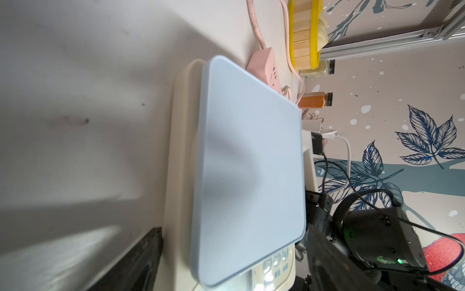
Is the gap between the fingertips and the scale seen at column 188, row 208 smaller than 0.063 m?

yes

